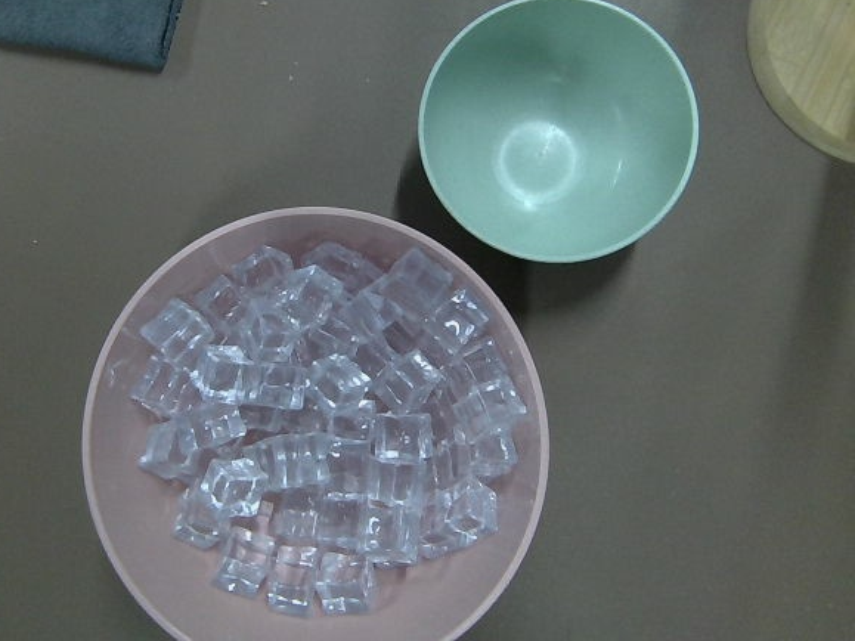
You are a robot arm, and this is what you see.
- I want to know how far the ice at (344, 575) is from the camera. [centimeters] A rough figure will do.
- 32 centimeters
- Would the ice at (344, 575) make it through a 1 centimeter-wide passage? Answer yes or no.
- no
